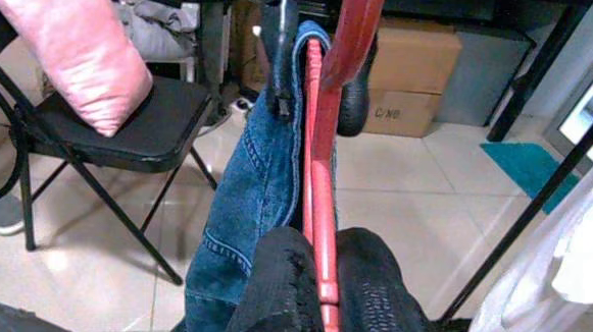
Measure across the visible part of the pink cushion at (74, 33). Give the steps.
Physical size ≈ 19.0 cm
Edges: (37, 60), (114, 6)
Size in pixels = √((114 − 37)² + (60 − 6)²) = 94 px
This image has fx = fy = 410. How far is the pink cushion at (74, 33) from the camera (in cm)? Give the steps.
Distance from the camera = focal length × physical size ÷ size in pixels = 410 × 19.0 ÷ 94 = 82.9 cm
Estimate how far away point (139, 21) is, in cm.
126.9
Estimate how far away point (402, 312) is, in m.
0.066
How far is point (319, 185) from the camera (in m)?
0.091
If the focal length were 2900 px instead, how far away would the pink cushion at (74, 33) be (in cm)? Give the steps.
Distance from the camera = focal length × physical size ÷ size in pixels = 2900 × 19.0 ÷ 94 = 586.2 cm
